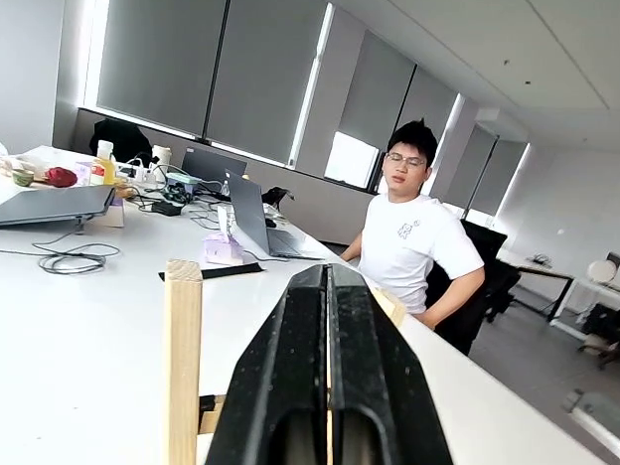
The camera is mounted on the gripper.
Operator: is the spot at pixel (443, 254) behind the leg at (183, 362) depth-wise
Robot: yes
Operator: is the spot at pixel (48, 312) behind the spot at pixel (133, 180) depth-wise
Robot: no
Operator: is the spot at pixel (20, 319) behind the spot at pixel (310, 250) depth-wise
Robot: no
